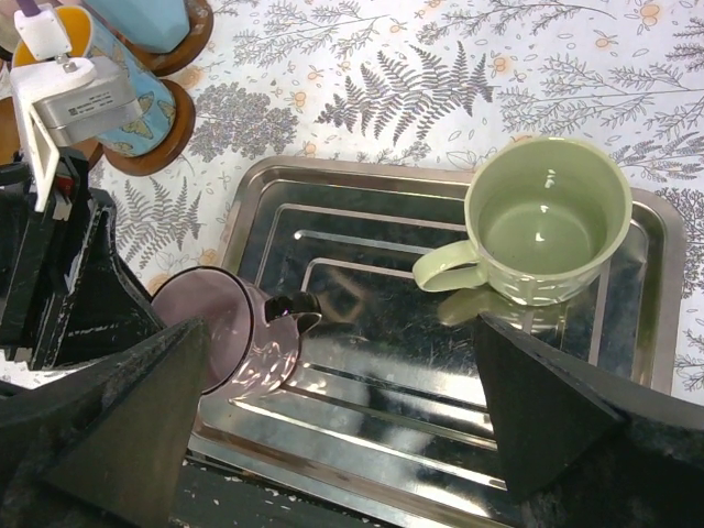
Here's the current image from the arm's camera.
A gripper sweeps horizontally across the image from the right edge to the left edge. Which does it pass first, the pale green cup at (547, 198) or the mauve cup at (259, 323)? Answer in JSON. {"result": "the pale green cup"}
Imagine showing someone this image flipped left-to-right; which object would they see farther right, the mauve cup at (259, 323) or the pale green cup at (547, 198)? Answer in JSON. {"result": "the mauve cup"}
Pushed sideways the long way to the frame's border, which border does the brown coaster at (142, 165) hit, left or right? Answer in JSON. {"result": "right"}
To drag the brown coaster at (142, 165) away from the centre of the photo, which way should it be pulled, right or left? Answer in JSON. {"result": "left"}
